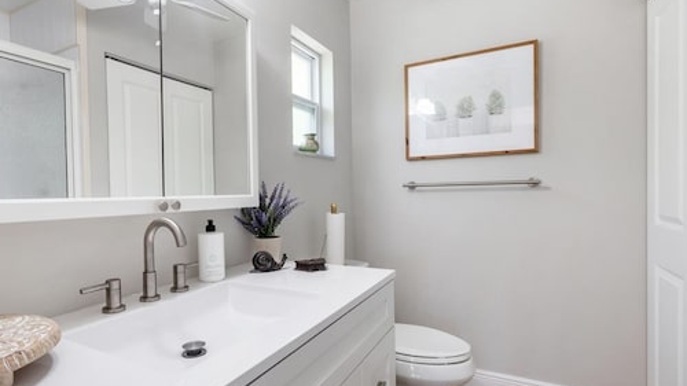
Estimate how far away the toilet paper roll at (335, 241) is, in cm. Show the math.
Endpoints: (335, 212), (335, 265)
Real size ≈ 27.8 cm
Size in the image = 265 - 212 = 53 px
Focal length ≈ 390 px
Depth = focal length × real size / size in the image = 390 × 27.8 / 53 = 204.6 cm
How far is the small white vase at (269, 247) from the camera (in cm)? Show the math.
Endpoints: (252, 249), (282, 249)
Real size ≈ 12.1 cm
Size in the image = 282 - 252 = 30 px
Depth = focal length × real size / size in the image = 390 × 12.1 / 30 = 157.3 cm
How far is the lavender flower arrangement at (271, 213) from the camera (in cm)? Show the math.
Endpoints: (284, 183), (246, 231)
Real size ≈ 25.0 cm
Size in the image = √((284 - 246)² + (231 - 183)²) = 61 px
Depth = focal length × real size / size in the image = 390 × 25.0 / 61 = 159.8 cm
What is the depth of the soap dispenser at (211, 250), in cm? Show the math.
Endpoints: (211, 219), (212, 282)
Real size ≈ 21.0 cm
Size in the image = √((212 - 211)² + (282 - 219)²) = 63 px
Depth = focal length × real size / size in the image = 390 × 21.0 / 63 = 130.0 cm
